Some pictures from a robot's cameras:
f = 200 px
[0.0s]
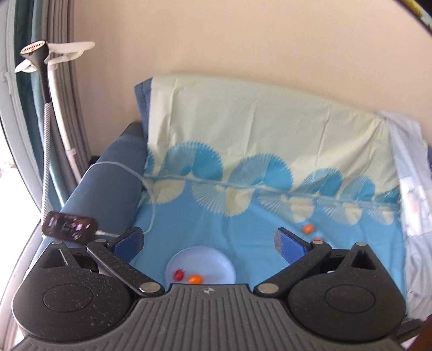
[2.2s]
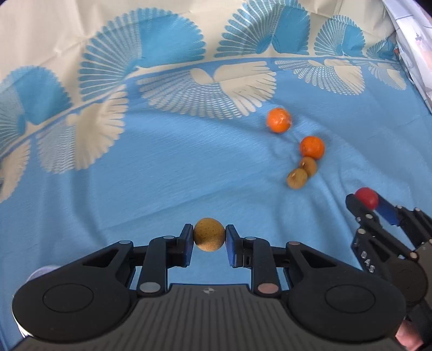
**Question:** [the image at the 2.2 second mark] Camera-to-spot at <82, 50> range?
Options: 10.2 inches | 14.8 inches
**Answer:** 10.2 inches

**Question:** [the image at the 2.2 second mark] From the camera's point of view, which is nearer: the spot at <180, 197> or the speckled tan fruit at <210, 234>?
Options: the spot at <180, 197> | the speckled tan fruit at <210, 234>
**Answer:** the speckled tan fruit at <210, 234>

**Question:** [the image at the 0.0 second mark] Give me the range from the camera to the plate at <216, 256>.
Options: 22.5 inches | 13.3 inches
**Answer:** 22.5 inches

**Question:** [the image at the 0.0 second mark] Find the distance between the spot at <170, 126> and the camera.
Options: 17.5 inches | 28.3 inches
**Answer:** 28.3 inches

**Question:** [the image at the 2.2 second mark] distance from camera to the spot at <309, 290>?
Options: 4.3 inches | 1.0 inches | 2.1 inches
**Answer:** 2.1 inches

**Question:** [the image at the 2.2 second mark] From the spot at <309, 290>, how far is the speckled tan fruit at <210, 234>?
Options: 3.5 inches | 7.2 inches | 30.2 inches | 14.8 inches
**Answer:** 3.5 inches

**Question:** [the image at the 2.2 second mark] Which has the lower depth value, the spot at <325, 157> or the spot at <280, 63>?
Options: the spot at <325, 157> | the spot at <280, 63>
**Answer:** the spot at <325, 157>

